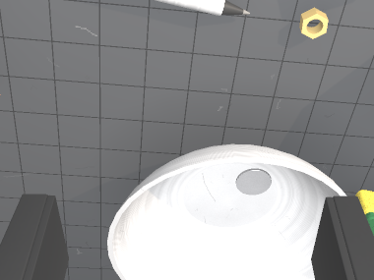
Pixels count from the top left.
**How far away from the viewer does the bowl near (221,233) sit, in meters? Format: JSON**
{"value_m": 0.38}

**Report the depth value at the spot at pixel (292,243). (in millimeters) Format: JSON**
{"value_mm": 369}

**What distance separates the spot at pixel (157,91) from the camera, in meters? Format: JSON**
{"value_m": 0.30}

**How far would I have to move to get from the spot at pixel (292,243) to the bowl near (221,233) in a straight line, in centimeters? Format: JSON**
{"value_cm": 5}

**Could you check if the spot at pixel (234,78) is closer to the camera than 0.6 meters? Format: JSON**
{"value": true}

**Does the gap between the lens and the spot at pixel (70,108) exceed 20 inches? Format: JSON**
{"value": false}

